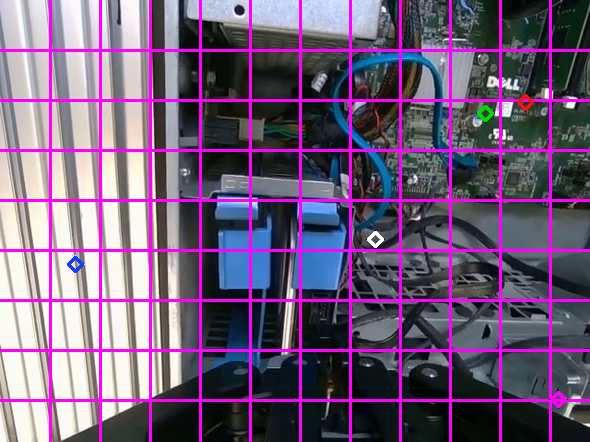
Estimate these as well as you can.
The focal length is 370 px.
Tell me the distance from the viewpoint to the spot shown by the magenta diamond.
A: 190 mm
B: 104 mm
A: 190 mm
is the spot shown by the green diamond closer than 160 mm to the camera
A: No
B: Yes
A: No
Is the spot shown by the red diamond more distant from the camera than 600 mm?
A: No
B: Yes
A: No
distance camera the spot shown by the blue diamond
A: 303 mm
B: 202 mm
A: 303 mm
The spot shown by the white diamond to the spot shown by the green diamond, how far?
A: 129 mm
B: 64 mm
A: 129 mm
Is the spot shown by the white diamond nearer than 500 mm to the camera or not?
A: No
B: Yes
B: Yes
